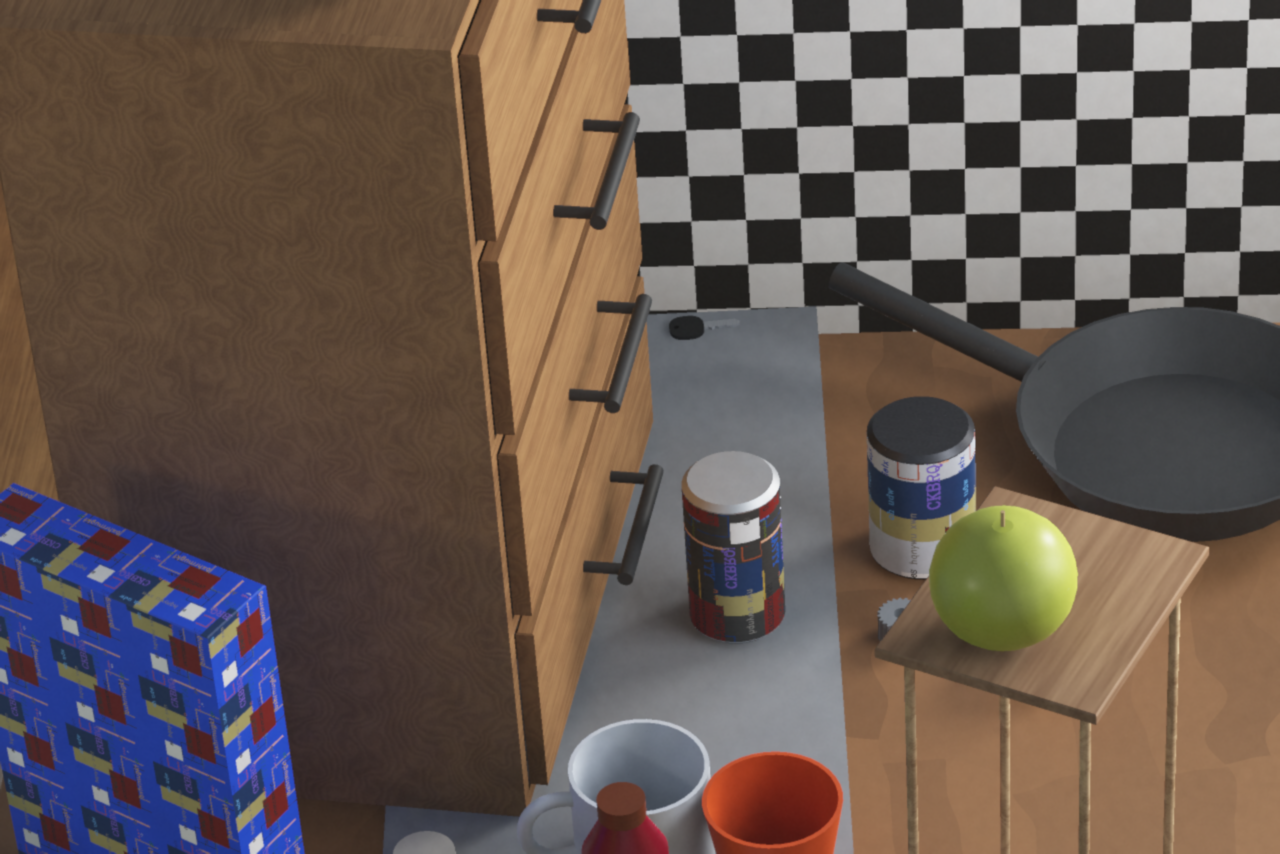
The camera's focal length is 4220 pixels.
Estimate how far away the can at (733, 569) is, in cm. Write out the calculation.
Real span ≈ 13.4 cm
Edges: (728, 451), (737, 643)
Span in pixels = √((737 - 728)² + (643 - 451)²) = 192 px
Depth = focal length · real span / span in pixels = 4220 · 13.4 / 192 = 294.5 cm
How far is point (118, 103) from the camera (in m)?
2.459
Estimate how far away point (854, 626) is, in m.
2.892
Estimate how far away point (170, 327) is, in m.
2.557
